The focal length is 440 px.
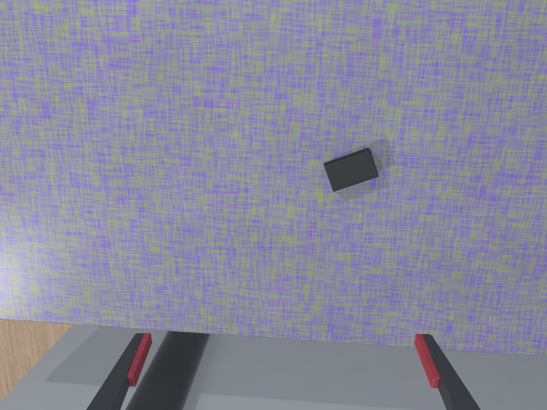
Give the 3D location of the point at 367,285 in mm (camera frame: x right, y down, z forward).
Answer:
(83, 72, 391)

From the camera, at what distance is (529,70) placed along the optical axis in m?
0.335

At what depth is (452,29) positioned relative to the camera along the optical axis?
33.0 cm

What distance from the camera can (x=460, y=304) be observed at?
390 mm

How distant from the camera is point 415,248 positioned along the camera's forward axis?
0.379 meters

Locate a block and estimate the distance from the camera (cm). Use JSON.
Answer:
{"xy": [350, 169], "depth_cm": 35.0}

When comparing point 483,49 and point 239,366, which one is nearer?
point 483,49

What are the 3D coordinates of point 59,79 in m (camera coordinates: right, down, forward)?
(-0.175, -0.102, 0.360)

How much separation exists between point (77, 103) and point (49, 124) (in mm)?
32

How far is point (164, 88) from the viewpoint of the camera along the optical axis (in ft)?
1.169

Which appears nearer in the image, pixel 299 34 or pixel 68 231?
pixel 299 34

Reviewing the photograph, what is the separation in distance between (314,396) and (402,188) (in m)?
0.607

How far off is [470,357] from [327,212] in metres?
0.793

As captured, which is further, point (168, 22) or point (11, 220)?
point (11, 220)

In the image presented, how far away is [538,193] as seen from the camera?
0.359 m

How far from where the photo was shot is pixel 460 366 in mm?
947

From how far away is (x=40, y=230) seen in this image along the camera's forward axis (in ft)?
1.304

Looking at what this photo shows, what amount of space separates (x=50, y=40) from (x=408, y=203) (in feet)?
1.050
